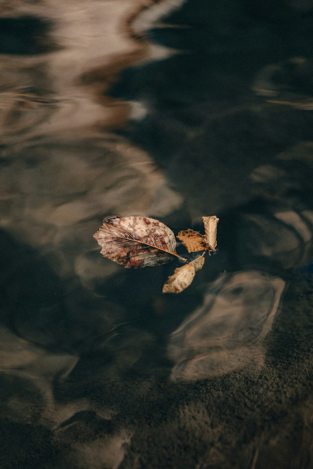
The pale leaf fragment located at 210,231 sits 334 millimeters from the camera.
